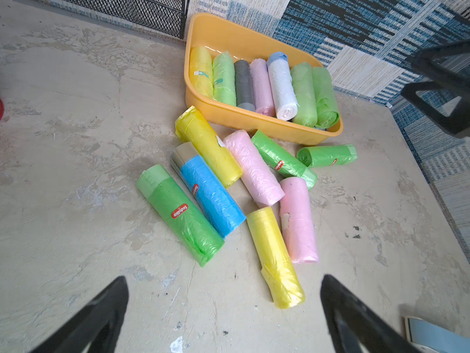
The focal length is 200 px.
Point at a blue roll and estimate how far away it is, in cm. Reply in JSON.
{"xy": [212, 198], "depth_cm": 28.8}
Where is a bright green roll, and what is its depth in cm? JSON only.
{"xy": [178, 213], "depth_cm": 26.5}
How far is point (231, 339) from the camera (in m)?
0.260
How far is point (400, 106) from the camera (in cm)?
70.0
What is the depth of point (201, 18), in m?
0.410
